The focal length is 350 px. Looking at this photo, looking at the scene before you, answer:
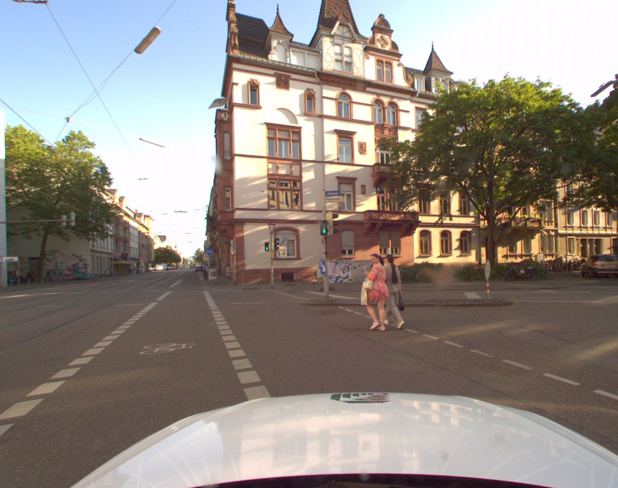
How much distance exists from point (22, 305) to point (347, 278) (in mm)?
17172

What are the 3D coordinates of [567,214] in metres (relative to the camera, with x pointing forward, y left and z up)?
(37.93, -30.22, 3.53)

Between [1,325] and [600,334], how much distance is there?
1524 cm

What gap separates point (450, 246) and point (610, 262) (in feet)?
44.4

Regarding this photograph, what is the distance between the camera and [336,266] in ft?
81.7

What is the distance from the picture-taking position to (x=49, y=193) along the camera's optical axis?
156 feet

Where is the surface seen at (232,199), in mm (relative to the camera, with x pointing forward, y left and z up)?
(29208, 5761, 3415)

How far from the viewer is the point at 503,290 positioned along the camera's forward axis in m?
16.9

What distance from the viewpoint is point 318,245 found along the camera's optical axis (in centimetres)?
2936

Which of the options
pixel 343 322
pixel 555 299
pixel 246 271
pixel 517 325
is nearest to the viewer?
pixel 517 325

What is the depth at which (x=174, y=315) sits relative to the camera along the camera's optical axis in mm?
11278

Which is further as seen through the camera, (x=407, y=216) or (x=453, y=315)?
(x=407, y=216)

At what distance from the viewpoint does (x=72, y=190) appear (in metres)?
57.0

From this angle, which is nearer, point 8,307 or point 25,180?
point 8,307

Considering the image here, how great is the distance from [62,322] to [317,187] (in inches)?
827

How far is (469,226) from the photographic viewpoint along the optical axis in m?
33.8

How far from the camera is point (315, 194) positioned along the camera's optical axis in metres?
29.5

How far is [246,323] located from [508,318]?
6666 mm

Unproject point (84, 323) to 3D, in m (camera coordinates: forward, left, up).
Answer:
(10.75, 6.15, -2.19)

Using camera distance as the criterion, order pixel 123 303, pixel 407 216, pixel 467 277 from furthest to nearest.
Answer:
pixel 407 216
pixel 467 277
pixel 123 303

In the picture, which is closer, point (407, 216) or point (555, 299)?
point (555, 299)

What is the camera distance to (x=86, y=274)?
56749mm

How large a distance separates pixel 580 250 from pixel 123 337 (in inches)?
1857
